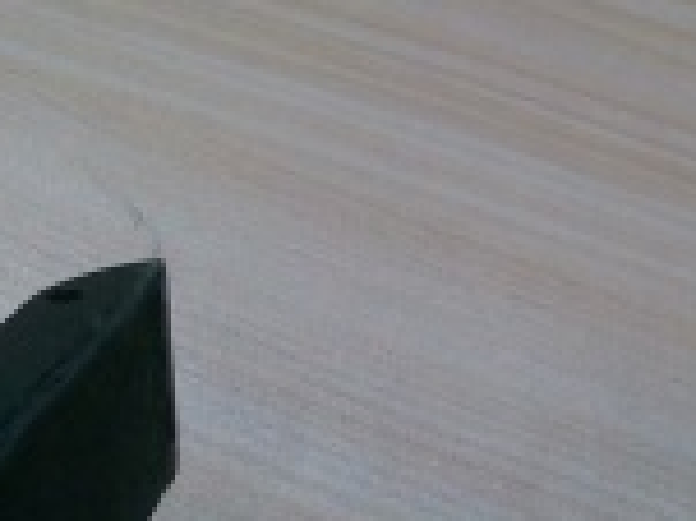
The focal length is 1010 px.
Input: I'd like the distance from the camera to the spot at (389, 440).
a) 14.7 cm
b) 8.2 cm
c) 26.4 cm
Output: a
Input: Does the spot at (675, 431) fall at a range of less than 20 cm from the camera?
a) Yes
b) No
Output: a
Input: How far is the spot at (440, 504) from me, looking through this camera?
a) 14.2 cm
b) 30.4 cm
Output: a
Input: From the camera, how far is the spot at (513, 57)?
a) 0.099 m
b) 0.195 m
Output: b
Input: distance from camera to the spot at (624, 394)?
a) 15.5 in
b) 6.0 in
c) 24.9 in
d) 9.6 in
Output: b
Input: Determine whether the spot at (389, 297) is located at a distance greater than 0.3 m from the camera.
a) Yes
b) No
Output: b
